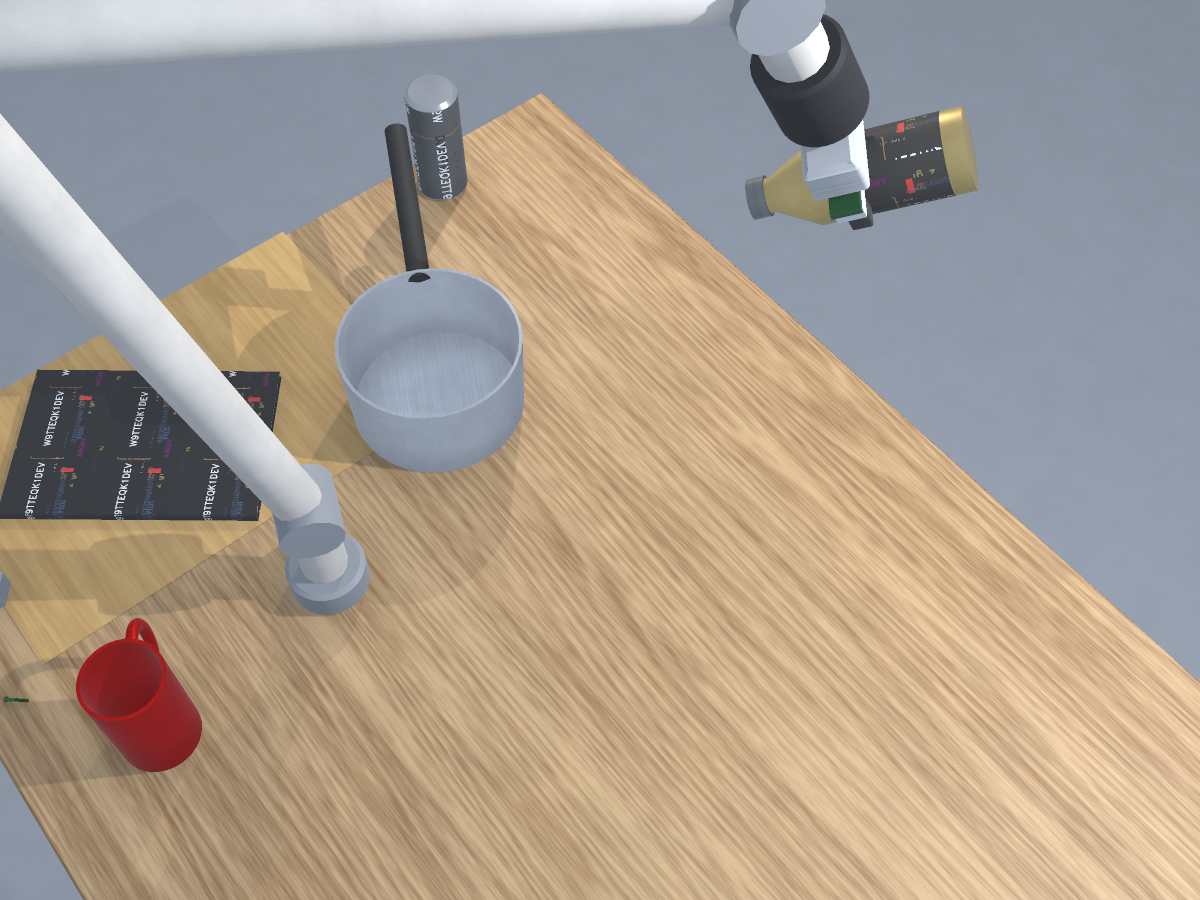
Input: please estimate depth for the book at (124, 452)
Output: approx. 1.27 metres
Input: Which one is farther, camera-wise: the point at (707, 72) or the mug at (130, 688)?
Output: the point at (707, 72)
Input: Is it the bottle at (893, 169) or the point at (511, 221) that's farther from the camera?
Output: the point at (511, 221)
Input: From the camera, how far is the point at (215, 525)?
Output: approx. 1.24 metres
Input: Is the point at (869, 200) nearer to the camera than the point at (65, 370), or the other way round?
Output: the point at (869, 200)
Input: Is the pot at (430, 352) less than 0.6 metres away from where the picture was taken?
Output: no
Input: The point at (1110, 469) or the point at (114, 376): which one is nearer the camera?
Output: the point at (114, 376)
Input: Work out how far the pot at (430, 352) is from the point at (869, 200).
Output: approx. 0.54 metres
